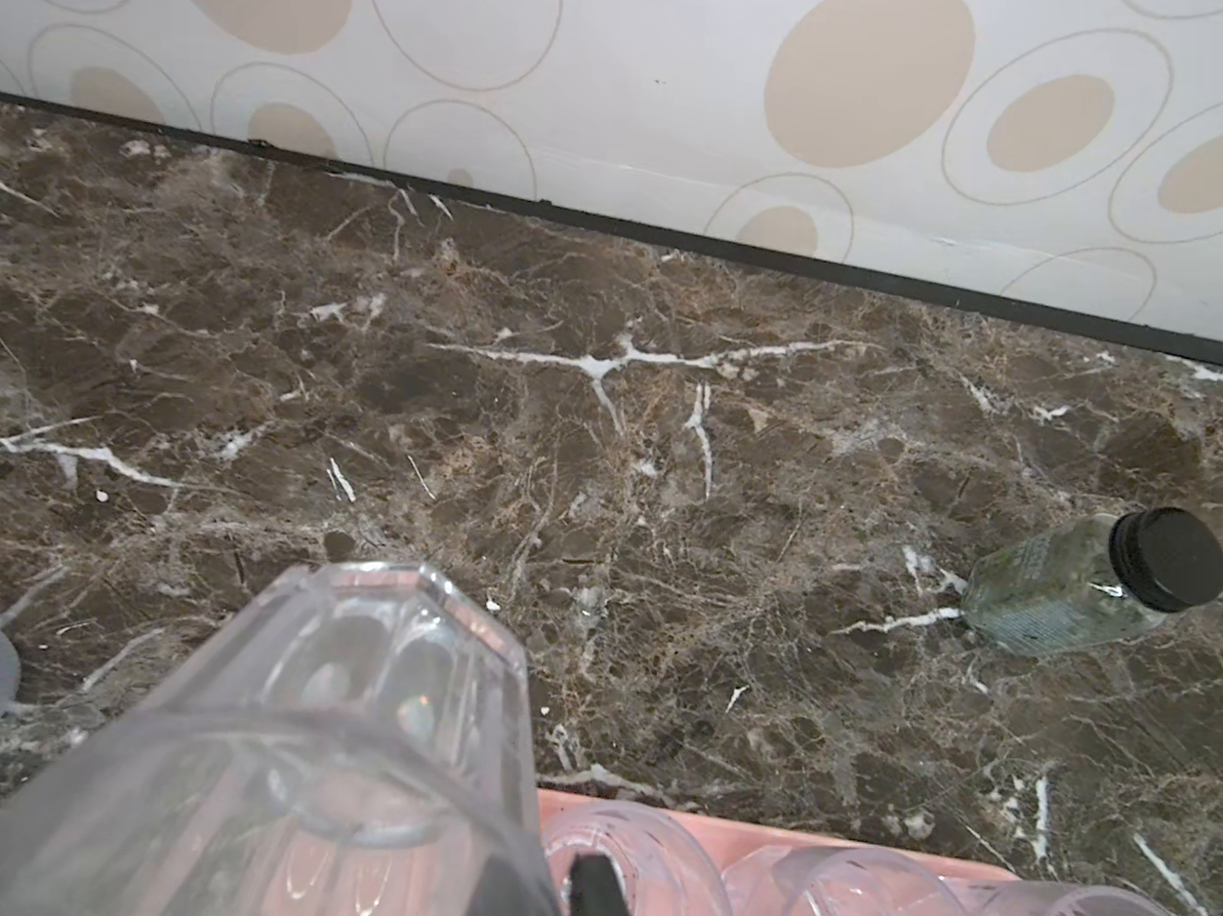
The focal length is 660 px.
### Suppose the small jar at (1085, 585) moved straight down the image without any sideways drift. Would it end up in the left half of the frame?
no

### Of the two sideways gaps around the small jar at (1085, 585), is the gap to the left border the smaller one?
no

